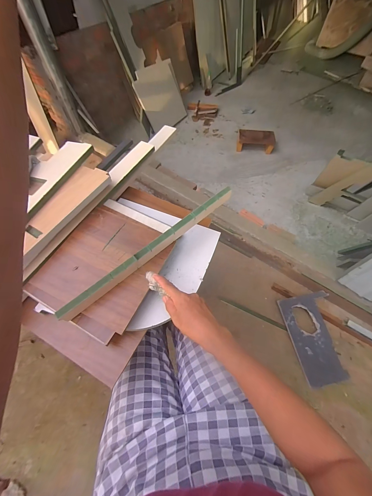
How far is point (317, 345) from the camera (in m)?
0.998
